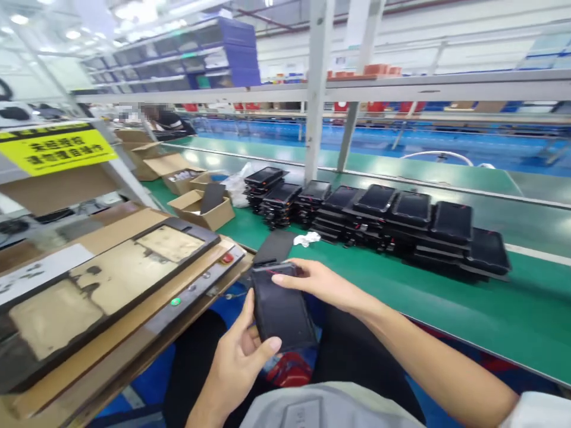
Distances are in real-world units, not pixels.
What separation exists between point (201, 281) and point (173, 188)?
0.666 meters

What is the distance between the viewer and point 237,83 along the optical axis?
728mm

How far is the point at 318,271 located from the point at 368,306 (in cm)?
8.9

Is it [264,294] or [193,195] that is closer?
[264,294]

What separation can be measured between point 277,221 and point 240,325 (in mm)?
440

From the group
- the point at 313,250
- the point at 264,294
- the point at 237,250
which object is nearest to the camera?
the point at 264,294

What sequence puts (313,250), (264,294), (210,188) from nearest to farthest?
(264,294), (313,250), (210,188)

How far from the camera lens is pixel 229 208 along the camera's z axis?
727 mm

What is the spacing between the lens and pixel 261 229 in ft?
2.433

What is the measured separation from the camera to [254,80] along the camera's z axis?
2.477ft

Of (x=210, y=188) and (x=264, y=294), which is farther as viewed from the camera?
(x=210, y=188)

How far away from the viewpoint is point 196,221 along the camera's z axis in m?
0.647

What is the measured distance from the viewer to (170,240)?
0.475 metres

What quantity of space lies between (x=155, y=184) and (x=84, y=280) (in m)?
0.993

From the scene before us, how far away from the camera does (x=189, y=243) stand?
46.7 centimetres

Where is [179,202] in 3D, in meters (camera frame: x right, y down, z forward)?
(-0.416, -0.060, 0.695)

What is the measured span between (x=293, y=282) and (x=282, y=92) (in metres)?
0.740

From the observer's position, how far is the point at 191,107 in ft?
16.161

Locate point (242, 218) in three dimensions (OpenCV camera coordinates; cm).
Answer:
(-19.4, 2.7, 81.4)

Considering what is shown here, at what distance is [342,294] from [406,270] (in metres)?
0.424

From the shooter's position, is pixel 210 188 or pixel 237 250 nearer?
pixel 237 250

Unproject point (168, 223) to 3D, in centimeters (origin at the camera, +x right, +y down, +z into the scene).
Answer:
(-35.0, 3.6, 53.5)

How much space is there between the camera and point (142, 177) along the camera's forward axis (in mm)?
1084
